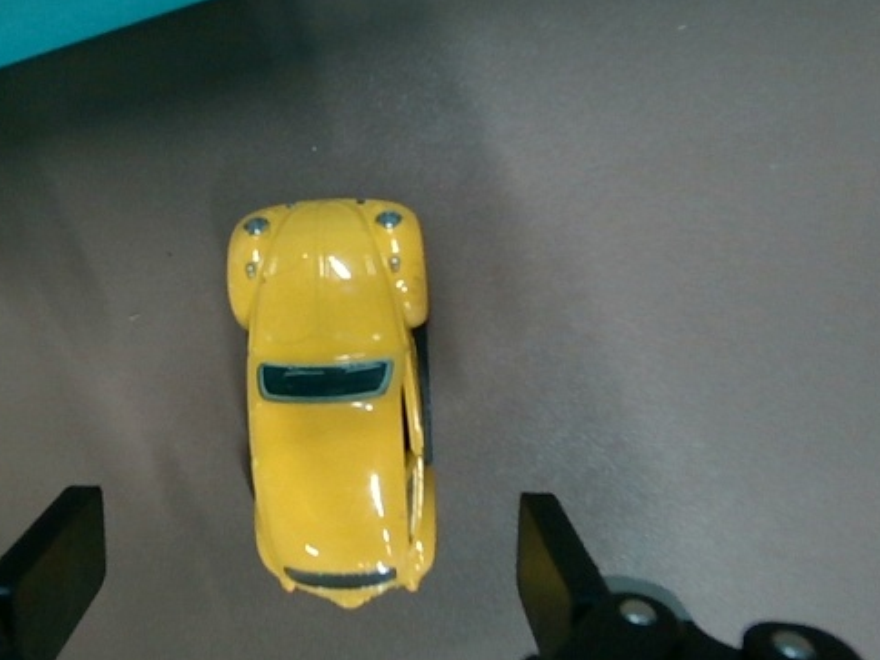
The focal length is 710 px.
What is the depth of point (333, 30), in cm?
17.1
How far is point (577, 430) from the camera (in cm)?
18.5
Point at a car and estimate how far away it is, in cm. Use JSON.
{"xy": [324, 275], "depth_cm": 16.0}
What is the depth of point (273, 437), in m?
0.160
